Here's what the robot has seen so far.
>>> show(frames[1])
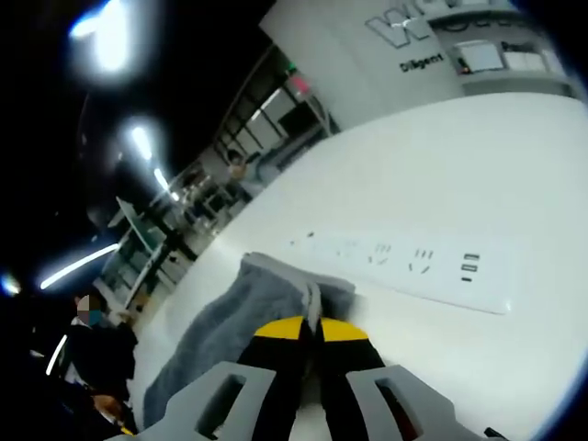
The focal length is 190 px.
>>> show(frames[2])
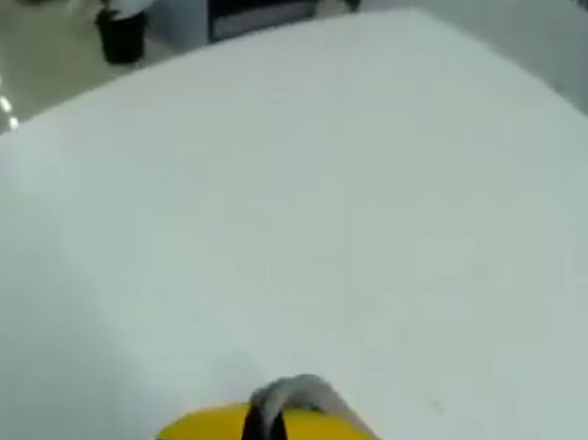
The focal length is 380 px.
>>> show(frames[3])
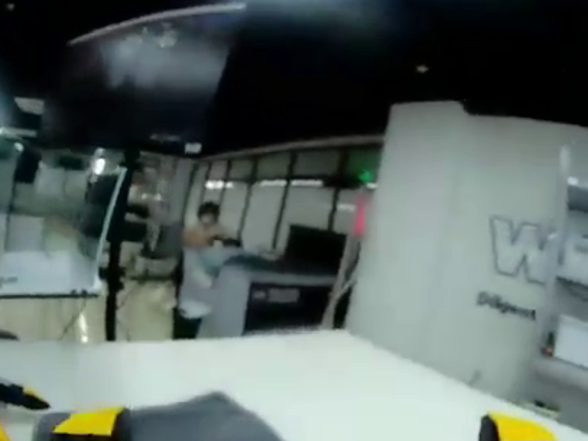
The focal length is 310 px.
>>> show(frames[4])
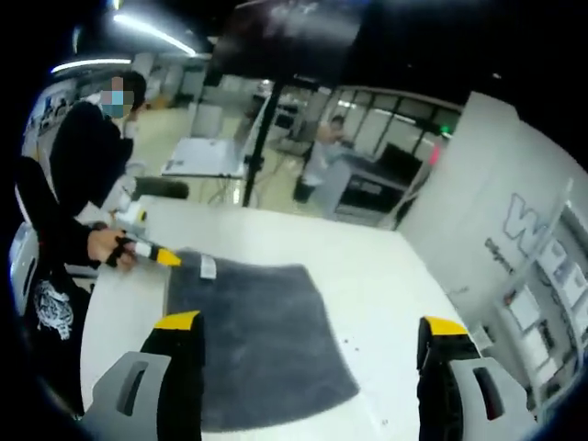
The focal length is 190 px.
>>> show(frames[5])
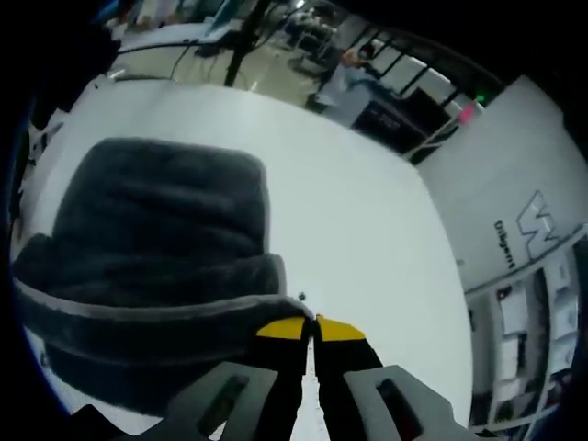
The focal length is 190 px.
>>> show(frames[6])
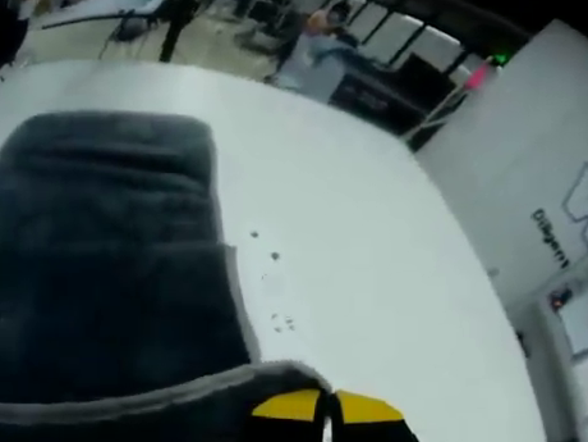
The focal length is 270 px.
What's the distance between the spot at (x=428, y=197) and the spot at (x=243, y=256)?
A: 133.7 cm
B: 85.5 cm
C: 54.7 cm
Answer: C
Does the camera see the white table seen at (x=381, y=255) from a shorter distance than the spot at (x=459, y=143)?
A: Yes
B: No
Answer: A
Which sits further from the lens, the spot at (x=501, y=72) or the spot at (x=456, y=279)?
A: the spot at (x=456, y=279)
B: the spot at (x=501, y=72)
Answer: B
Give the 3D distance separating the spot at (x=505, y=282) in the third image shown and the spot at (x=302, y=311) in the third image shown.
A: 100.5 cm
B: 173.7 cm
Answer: B
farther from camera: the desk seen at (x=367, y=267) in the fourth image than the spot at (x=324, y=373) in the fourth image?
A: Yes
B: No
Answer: A
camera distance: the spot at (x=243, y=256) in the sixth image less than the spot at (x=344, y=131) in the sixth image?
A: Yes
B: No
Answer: A
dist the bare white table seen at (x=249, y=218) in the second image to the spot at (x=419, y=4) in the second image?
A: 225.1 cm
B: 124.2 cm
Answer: A
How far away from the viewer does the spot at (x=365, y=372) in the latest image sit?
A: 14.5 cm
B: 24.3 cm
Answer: B
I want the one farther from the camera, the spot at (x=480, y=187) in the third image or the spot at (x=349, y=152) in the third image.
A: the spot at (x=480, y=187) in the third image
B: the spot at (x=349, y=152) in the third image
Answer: B
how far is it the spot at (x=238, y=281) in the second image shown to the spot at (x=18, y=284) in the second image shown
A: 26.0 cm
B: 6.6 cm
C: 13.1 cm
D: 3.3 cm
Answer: C
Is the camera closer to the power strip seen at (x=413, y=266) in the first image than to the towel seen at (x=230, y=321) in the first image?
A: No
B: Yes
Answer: B
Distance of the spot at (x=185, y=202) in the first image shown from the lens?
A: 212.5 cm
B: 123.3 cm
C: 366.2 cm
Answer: C
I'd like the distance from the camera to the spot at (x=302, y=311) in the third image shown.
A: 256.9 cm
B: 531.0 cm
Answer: A
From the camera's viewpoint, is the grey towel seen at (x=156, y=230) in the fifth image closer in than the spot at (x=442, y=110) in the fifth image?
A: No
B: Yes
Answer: B
